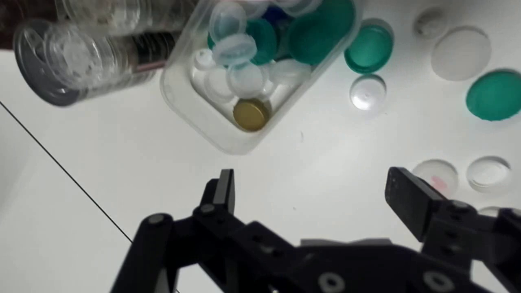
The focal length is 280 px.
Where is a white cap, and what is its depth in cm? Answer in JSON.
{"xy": [368, 92], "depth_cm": 26.1}
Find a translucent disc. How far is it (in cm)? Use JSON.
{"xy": [461, 53], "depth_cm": 22.8}
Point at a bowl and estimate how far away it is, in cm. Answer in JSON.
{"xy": [199, 116], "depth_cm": 31.6}
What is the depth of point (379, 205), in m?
0.31
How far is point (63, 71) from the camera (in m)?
0.20
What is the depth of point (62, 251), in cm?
56.1
